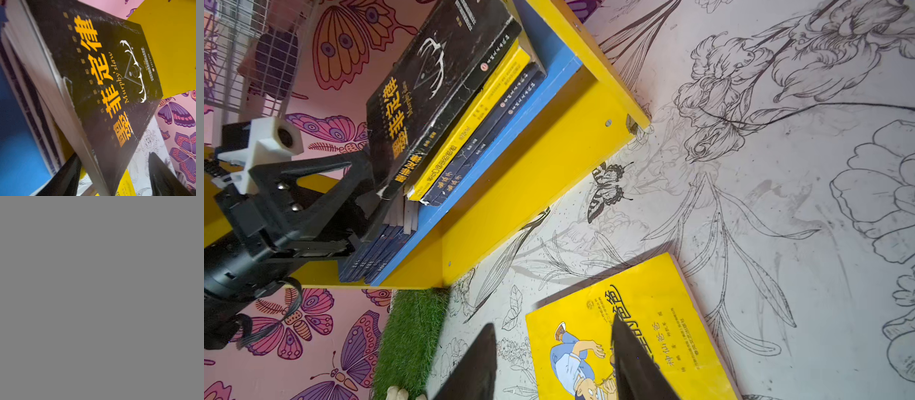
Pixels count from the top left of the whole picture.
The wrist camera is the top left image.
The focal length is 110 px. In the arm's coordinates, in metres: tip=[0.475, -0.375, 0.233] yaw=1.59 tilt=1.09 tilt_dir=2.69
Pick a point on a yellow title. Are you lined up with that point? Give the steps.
Yellow title: pixel (99, 76)
Going straight down, the gripper lands at: (113, 159)
Gap right in the image ≈ -0.026 m
Gap up in the image ≈ 0.062 m
Image right, in the arm's axes = (cos(yaw), sin(yaw)) = (cos(1.59), sin(1.59)) = (-0.019, 1.000)
Image up, in the arm's axes = (-sin(yaw), cos(yaw)) = (-1.000, -0.019)
Move = gap right * image right + gap up * image up = -0.026 * (-0.019, 1.000) + 0.062 * (-1.000, -0.019) = (-0.062, -0.027) m
Goal = tip + move = (0.475, -0.375) + (-0.062, -0.027) = (0.413, -0.402) m
Distance to move = sqrt((-0.062)^2 + (-0.027)^2) = 0.068 m
Lined up (within 0.02 m)? 0.068 >= 0.02, so no
